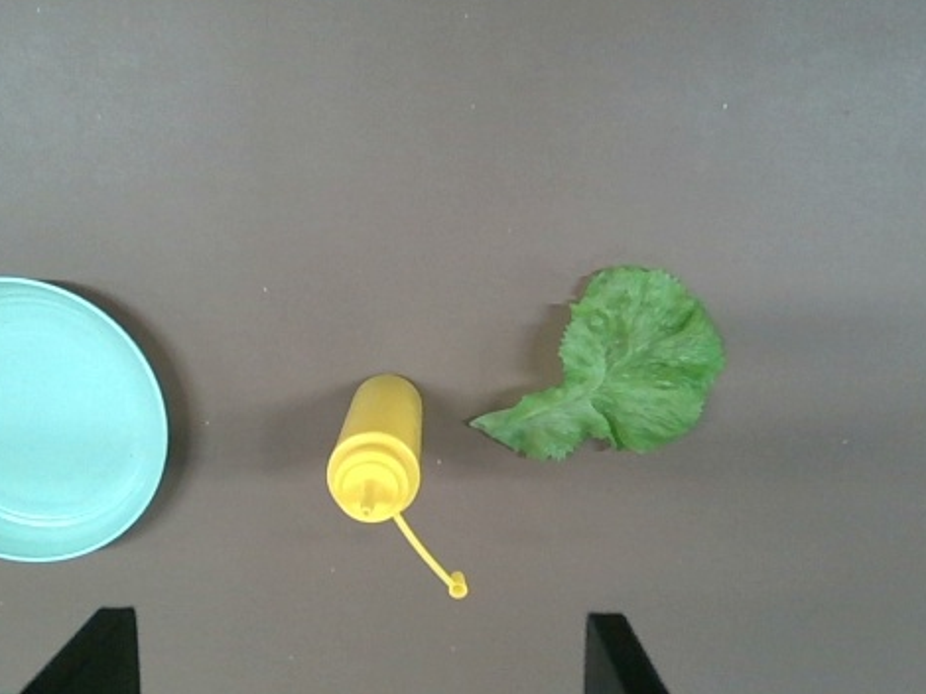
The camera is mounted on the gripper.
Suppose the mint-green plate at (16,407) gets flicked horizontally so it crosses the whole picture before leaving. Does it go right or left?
Right.
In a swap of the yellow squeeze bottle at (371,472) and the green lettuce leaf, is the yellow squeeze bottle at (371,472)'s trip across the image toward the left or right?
Right.
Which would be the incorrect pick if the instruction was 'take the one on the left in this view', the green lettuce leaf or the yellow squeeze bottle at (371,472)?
The green lettuce leaf.
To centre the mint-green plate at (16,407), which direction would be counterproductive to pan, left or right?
Right.
